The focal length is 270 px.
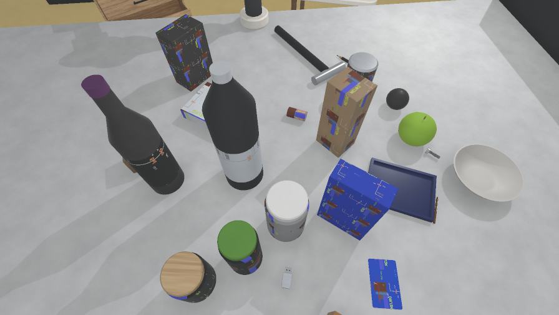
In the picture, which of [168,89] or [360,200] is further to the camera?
[168,89]

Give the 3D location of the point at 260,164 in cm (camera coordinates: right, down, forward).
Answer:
(-4.0, 1.4, 58.4)

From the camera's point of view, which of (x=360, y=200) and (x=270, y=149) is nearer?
(x=360, y=200)

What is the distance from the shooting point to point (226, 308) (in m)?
0.50

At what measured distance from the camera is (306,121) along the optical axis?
0.73 meters

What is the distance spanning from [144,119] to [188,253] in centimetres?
23.9

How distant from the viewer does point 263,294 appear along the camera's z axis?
51.5 centimetres

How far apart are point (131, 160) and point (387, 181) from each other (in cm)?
53.5

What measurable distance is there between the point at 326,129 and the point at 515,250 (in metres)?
0.45

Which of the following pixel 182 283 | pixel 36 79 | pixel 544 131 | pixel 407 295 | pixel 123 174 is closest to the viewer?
pixel 182 283

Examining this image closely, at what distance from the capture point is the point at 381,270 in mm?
536

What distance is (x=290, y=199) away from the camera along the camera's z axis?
1.540 ft

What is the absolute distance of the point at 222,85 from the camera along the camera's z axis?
1.285 feet

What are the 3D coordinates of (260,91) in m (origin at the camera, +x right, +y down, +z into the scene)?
(-0.054, -0.188, 0.786)

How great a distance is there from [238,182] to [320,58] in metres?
0.50

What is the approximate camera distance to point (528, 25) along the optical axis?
0.92 metres

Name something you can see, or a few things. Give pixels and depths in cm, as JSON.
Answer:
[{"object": "box", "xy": [355, 199], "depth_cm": 44.9}, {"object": "bowl", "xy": [488, 172], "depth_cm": 64.3}, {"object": "card", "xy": [384, 284], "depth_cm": 52.2}]

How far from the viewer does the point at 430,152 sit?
666mm
